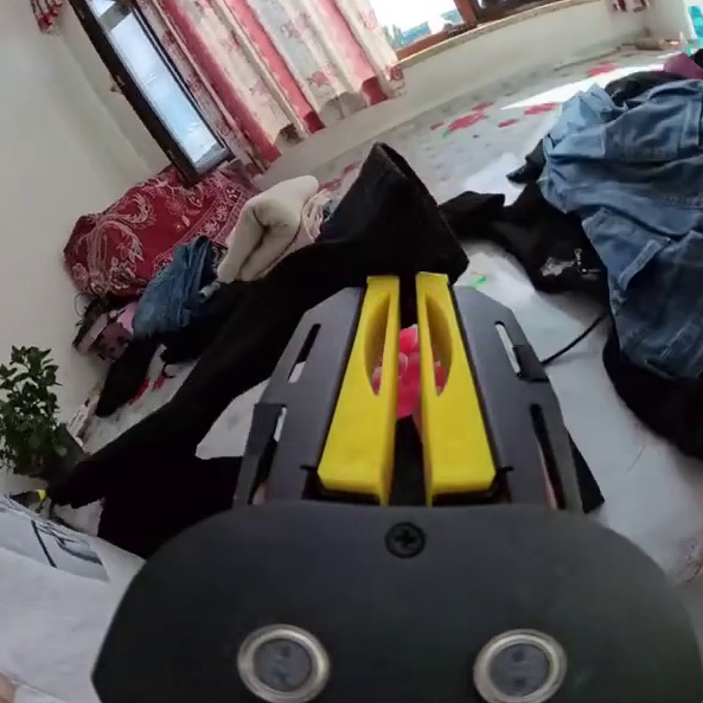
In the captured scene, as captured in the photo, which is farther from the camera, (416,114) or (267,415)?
(416,114)

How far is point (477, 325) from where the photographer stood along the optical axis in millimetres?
89

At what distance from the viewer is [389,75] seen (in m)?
1.217

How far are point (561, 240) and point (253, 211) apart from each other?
2.004 ft

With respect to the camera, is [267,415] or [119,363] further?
[119,363]

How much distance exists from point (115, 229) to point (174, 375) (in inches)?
27.89

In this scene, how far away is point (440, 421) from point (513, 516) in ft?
0.087

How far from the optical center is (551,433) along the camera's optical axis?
64 millimetres

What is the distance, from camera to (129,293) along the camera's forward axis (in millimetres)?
1176

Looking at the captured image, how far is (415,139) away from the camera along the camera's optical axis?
1.266 meters

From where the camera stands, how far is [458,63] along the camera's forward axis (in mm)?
1174

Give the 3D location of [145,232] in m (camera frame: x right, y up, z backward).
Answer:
(-0.891, 0.453, -1.216)

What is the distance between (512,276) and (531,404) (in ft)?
1.531

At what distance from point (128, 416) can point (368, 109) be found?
5.588 feet

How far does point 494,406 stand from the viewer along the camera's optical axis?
0.071 m

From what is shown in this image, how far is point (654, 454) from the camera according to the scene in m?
0.221

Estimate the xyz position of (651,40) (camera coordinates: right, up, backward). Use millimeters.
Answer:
(1503, 1497, -702)

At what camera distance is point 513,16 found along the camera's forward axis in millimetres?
942

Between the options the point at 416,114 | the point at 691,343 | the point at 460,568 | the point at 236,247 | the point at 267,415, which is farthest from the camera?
the point at 416,114

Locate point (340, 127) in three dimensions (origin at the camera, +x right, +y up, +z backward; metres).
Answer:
(-0.086, 1.157, -1.485)

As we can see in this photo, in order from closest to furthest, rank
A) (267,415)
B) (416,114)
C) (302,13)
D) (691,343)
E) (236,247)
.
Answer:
(267,415), (691,343), (236,247), (302,13), (416,114)

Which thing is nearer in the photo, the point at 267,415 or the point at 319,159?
the point at 267,415

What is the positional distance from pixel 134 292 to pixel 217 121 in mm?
1019
